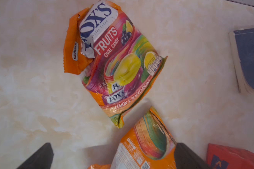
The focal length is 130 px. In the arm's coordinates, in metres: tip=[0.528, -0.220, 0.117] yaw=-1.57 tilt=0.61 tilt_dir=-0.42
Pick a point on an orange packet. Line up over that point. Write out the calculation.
Orange packet: pixel (141, 159)
Where the gripper would land: (92, 118)
Offset right in the image ≈ 0.065 m
Offset up in the image ≈ -0.052 m
Image right, in the arm's axes = (cos(yaw), sin(yaw)) = (cos(-1.57), sin(-1.57)) = (0.001, -1.000)
Image up, in the arm's axes = (-sin(yaw), cos(yaw)) = (1.000, 0.001)
Move = offset right × image right + offset up × image up = 0.065 × (0.001, -1.000) + (-0.052) × (1.000, 0.001) = (-0.052, -0.065) m
Target = tip + move = (0.528, -0.220) + (-0.052, -0.065) = (0.476, -0.285) m
Length of the move = √((-0.052)² + (-0.065)²) = 0.083 m
Lined up to begin with (within 0.02 m)? 0.083 ≥ 0.02, so no
